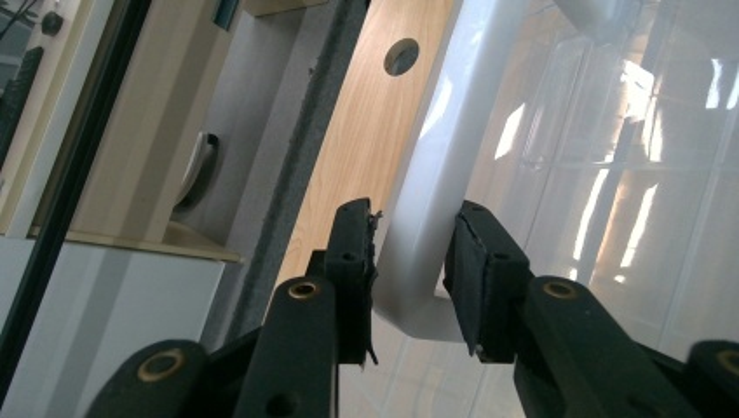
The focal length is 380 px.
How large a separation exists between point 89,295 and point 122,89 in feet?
2.094

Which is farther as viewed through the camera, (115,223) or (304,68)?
(304,68)

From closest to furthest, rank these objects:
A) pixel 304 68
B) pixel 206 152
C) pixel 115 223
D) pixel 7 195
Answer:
pixel 7 195, pixel 115 223, pixel 304 68, pixel 206 152

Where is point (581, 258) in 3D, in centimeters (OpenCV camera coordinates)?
(14.9, 3.6, 26.6)

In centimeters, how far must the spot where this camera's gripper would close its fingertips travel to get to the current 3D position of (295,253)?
39.3

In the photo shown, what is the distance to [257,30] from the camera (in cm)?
186.8

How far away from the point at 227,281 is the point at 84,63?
862 millimetres

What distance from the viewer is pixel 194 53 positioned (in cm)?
125.6

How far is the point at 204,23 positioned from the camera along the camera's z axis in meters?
1.263

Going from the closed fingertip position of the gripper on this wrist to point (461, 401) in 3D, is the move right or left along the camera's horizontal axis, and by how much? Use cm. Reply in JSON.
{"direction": "right", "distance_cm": 6.9}

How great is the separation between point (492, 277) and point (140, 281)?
4.744ft

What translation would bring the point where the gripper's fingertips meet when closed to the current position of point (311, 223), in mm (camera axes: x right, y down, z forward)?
(-85, 12, 371)

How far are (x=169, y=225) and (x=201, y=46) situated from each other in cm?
88.3

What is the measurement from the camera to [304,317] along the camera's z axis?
2.57 inches

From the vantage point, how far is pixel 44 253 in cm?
82.2

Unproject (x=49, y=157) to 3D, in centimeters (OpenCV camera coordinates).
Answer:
(-88.9, -14.1, 104.0)

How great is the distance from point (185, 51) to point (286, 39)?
0.576 meters

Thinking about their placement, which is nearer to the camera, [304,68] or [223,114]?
[304,68]

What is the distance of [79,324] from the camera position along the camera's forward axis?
1154 millimetres

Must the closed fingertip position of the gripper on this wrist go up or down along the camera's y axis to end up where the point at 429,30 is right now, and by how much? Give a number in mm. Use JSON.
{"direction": "up", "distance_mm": 216}

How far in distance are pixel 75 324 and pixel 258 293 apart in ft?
1.832

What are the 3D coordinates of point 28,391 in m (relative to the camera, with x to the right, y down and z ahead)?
(-0.995, 0.533, 1.097)

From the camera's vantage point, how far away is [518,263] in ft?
0.246

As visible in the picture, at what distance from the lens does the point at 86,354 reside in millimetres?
1186

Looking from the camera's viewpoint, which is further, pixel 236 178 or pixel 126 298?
pixel 236 178

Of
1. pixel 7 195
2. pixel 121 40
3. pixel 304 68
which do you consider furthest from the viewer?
pixel 304 68

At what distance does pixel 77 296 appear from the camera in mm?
1135
